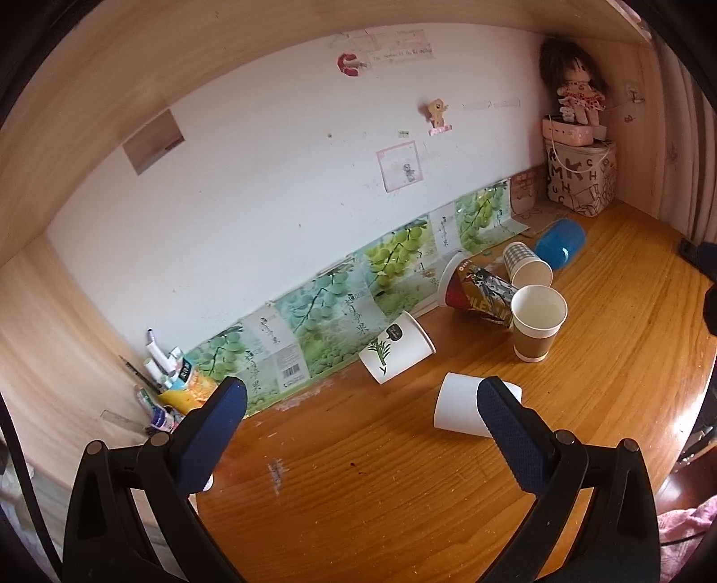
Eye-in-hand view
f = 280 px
From the viewpoint of this photo, the spot at pixel (546, 184) is 53.1 cm away.
From the viewpoint of this photo, the spot at pixel (412, 102) is 34.1 cm away.
From the viewpoint of this photo, the spot at pixel (172, 267) is 33.8 cm away.
From the viewpoint of this photo, the spot at pixel (167, 182) is 27.7 cm away.
From the viewpoint of this photo, the spot at pixel (555, 414) is 24.5 cm away.
From the viewpoint of this photo, the spot at pixel (298, 189) is 35.9 cm away.
The spot at pixel (406, 233) appears at a camera distance of 46.3 cm.
